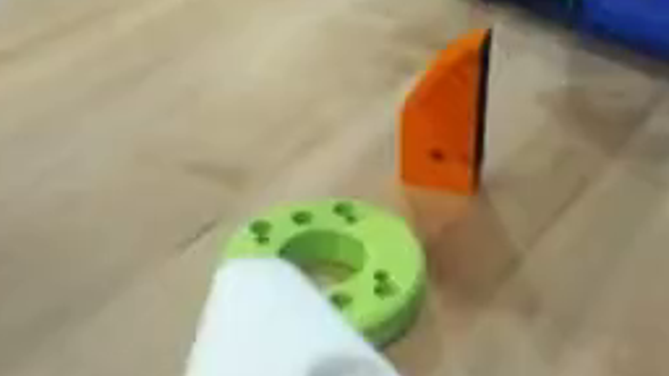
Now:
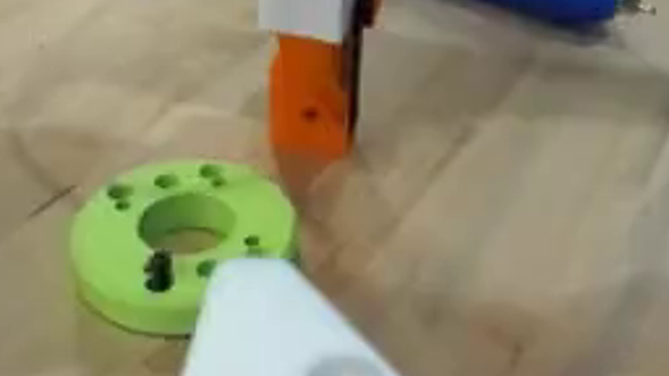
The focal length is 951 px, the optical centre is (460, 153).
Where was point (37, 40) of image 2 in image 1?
[191, 85]
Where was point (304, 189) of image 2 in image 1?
[432, 227]
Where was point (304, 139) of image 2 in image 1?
[432, 179]
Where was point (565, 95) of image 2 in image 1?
out of view
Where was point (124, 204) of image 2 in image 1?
[264, 238]
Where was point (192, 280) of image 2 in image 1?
hidden
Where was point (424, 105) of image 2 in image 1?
[549, 146]
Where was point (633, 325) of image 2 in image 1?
out of view
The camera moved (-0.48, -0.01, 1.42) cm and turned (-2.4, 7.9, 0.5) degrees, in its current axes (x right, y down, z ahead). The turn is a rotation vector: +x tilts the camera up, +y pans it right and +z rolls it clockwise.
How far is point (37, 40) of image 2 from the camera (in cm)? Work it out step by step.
In image 1: (191, 85)
Lens distortion: small
With the camera's turn undone = (191, 85) rotated by (2.4, -7.9, -0.5) degrees = (40, 43)
Disparity in x = 40 - 37 = 3 px, too small to triangulate
Estimated depth ≈ 51.8 cm
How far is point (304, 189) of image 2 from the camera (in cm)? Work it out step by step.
In image 1: (432, 227)
Lens distortion: small
With the camera's turn undone = (432, 227) rotated by (2.4, -7.9, -0.5) degrees = (300, 189)
Disparity in x = 300 - 304 = -4 px, too small to triangulate
Estimated depth ≈ 44.3 cm
